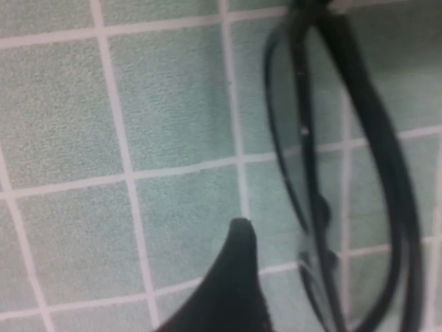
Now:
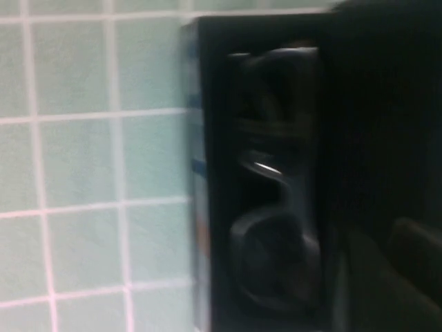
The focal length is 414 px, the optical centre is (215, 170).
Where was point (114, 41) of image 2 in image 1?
out of view
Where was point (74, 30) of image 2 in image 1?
out of view
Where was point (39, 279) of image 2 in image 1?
out of view
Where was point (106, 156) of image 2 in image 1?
out of view
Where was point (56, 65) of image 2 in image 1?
out of view
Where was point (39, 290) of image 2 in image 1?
out of view
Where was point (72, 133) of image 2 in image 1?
out of view
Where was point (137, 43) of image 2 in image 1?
out of view
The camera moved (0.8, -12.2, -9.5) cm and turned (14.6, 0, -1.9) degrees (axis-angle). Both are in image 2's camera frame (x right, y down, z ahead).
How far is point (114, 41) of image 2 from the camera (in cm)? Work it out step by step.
In image 1: out of view, so can't triangulate
Depth by eye ≈ 21.0 cm
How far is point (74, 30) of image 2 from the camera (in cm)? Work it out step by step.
In image 1: out of view, so can't triangulate
Depth by eye ≈ 20.6 cm
